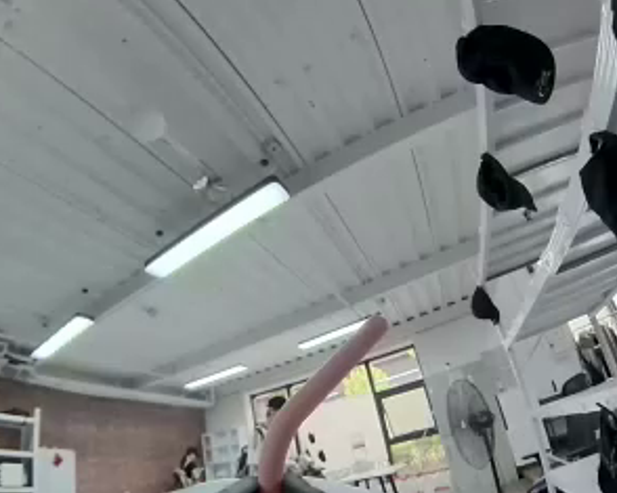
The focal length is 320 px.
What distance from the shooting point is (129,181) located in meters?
2.030

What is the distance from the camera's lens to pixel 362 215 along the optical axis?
291.1 centimetres

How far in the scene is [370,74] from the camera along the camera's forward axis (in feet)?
6.269

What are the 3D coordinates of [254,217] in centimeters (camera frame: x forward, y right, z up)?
(207.2, -34.1, 19.6)

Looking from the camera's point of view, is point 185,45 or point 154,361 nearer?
point 185,45

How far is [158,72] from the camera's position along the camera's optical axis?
1580 mm

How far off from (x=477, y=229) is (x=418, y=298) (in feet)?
5.023

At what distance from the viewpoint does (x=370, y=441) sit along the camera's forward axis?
4.523 m

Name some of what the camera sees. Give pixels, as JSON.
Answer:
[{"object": "straw", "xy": [284, 424]}]

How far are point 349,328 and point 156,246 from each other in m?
2.505

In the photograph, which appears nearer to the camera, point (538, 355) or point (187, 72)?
point (187, 72)

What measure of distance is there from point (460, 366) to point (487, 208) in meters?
3.764

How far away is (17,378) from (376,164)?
4994mm

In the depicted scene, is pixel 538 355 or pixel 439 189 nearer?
pixel 439 189

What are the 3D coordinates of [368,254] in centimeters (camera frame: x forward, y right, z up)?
(343.5, 63.9, -8.0)

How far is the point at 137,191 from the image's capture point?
83.29 inches

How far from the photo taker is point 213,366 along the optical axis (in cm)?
451.2

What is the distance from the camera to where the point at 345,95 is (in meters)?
1.990
